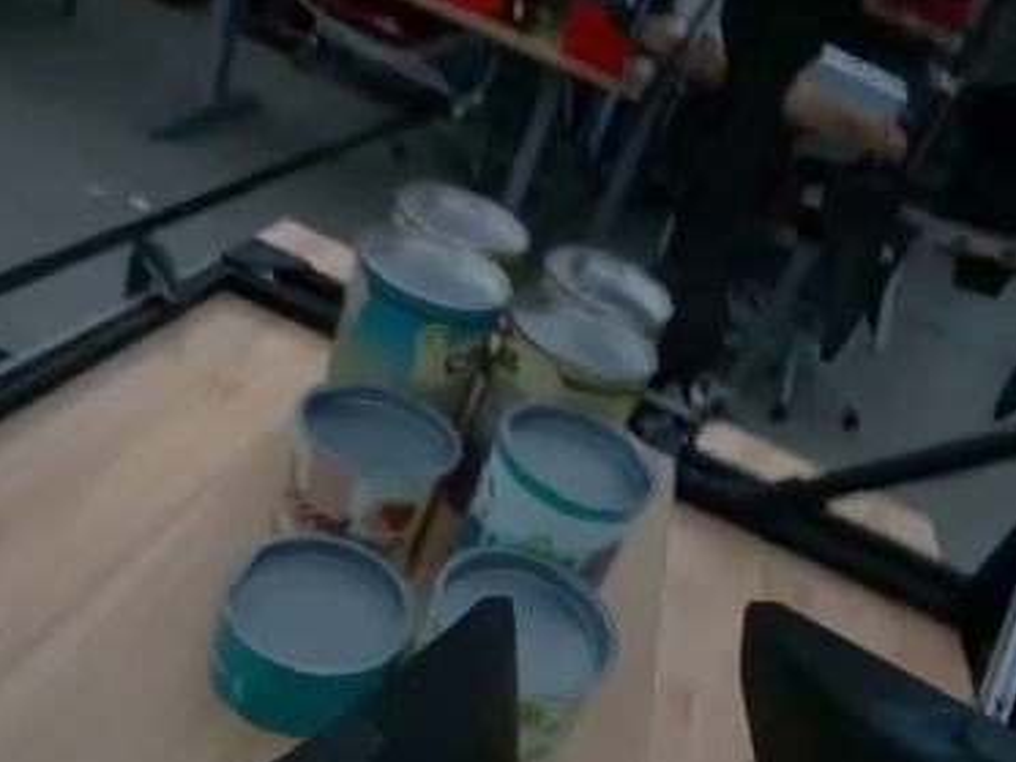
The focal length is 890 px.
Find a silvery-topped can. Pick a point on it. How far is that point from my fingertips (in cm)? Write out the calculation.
Where the fingertips would meet: at (644, 648), depth ≈ 11.0 cm
Silvery-topped can: at (438, 208), depth ≈ 42.2 cm
Ahead = object depth − fingertip depth = 42.2 − 11.0 = 31.2 cm
Right of the fingertips ≈ -7.0 cm
Down from the fingertips ≈ -15.5 cm
Total distance = √(ahead² + right² + down²) = √(31.2² + (-7.0)² + (-15.5)²) = 35.5 cm
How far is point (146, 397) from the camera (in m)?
0.615
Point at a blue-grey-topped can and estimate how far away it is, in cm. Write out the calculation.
Position in the image: (318, 624)
Edges: (244, 713), (366, 550)
Size in the image = √((366 − 244)² + (713 − 550)²) = 204 px
Physical size ≈ 6.8 cm
Distance = focal length × physical size / size in the image = 890 × 6.8 / 204 = 29.7 cm
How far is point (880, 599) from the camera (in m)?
0.771
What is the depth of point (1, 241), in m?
2.186
